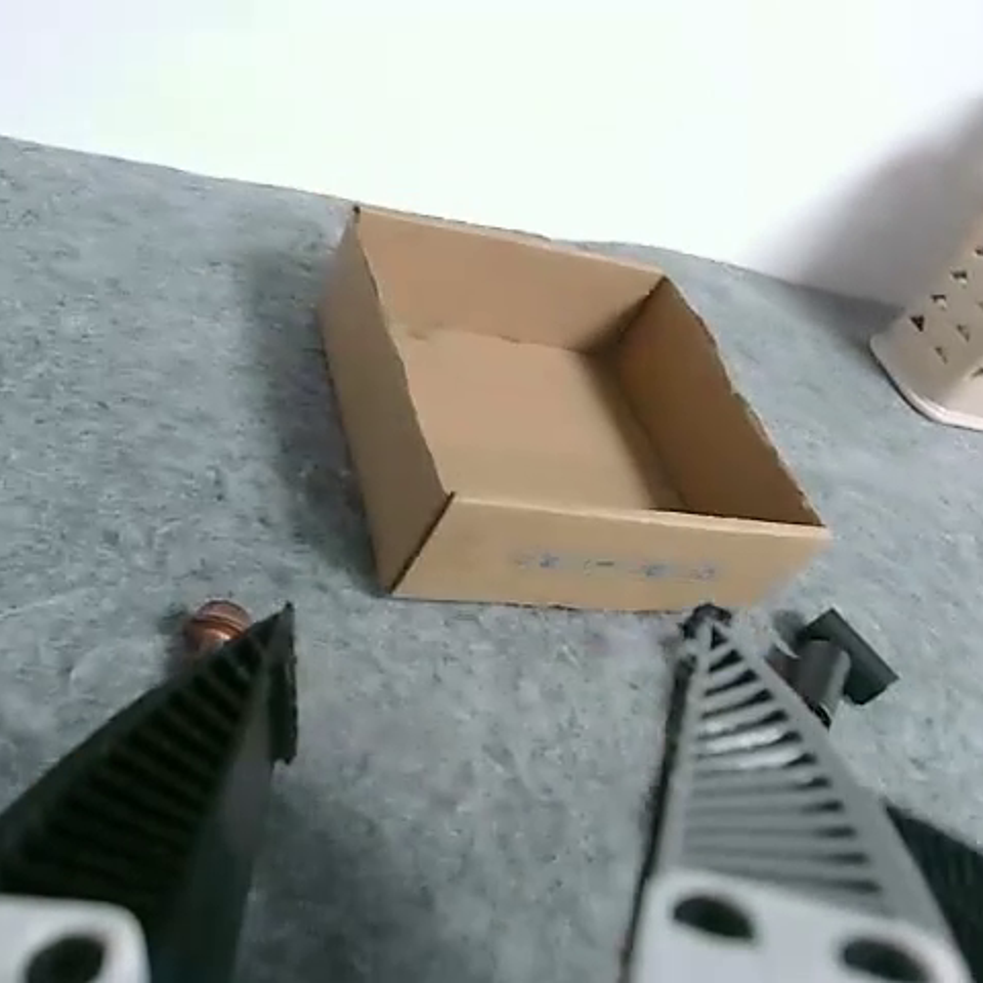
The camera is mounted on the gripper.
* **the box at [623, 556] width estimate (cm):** 16.4
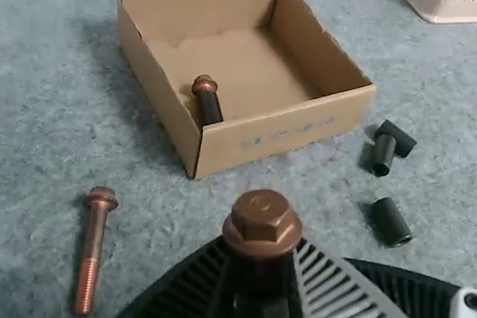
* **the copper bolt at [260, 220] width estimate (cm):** 2.0
